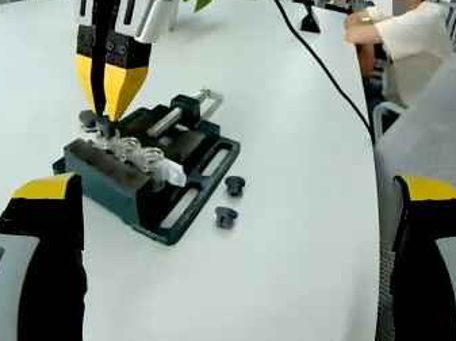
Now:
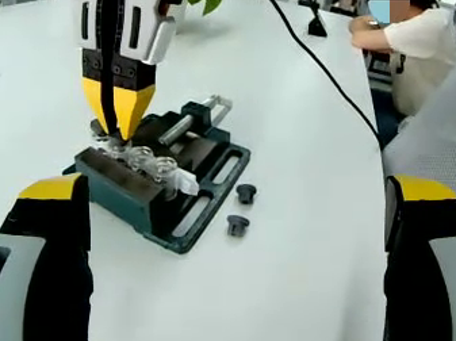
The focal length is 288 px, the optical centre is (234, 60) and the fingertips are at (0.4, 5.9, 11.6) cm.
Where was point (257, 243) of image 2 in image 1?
[247, 236]
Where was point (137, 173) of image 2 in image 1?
[124, 164]
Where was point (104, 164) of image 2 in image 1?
[93, 156]
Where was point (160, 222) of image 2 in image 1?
[147, 213]
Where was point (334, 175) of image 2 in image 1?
[326, 168]
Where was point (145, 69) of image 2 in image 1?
[137, 47]
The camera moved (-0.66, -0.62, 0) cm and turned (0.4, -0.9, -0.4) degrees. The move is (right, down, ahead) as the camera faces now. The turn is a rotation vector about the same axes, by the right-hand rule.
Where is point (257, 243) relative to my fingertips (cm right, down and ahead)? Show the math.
Match in image 1: (247, 236)
Lens distortion: too large to triangulate
Depth by eye: about 20.0 cm
Right of the camera: about 1.9 cm
Down from the camera: about 15.0 cm
From the fingertips = (right, down, depth) - fingertips = (1.9, 15.0, 20.0) - (0.4, 5.9, 11.6) = (1.5, 9.1, 8.4) cm
Between the fingers? no
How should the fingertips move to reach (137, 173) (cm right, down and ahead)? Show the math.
Match in image 1: (124, 164)
Lens distortion: too large to triangulate
Depth by eye: about 19.8 cm
Right of the camera: about -7.4 cm
Down from the camera: about 8.7 cm
From the fingertips = (right, down, depth) - fingertips = (-7.4, 8.7, 19.8) - (0.4, 5.9, 11.6) = (-7.8, 2.8, 8.2) cm
Between the fingers? no
